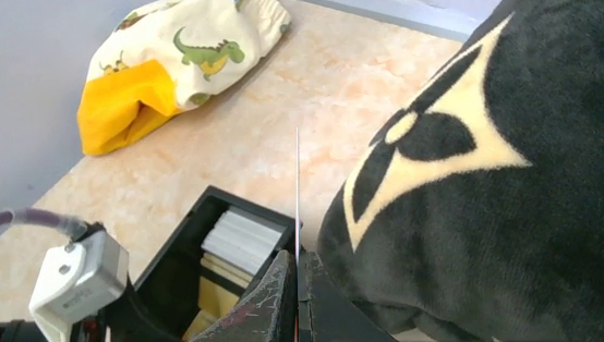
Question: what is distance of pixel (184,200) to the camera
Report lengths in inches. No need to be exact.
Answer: 23 inches.

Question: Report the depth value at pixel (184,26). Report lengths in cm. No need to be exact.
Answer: 62 centimetres.

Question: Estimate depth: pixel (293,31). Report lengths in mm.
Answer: 712 millimetres.

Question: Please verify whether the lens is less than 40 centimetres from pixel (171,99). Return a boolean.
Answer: False

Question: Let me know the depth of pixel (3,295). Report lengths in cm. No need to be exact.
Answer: 61 centimetres.

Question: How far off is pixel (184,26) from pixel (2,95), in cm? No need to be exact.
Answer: 29 centimetres.

